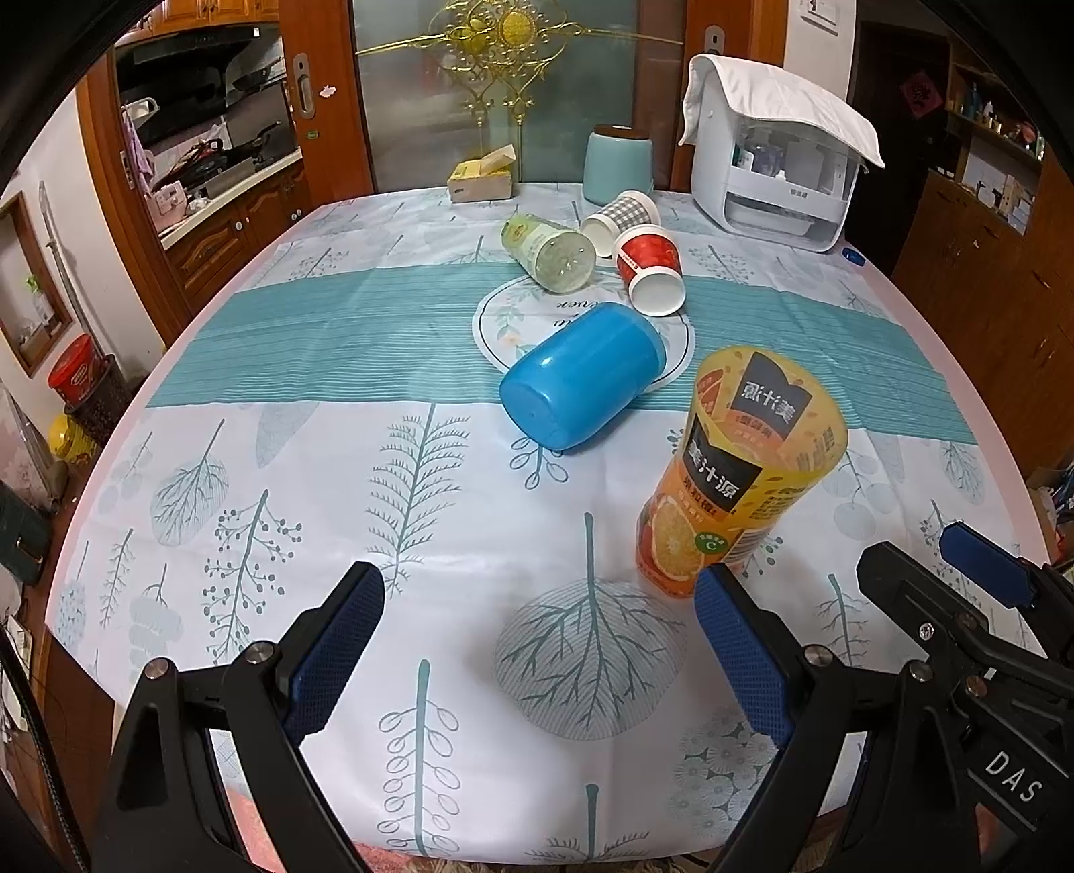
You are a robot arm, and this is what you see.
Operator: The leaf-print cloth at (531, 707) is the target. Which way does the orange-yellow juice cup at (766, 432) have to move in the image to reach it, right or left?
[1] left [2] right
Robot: [1] left
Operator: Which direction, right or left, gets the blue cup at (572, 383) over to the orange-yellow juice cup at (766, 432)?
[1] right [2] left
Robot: [1] right
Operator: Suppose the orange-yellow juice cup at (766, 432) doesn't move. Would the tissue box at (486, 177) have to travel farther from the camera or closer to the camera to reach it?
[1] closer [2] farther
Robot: [1] closer
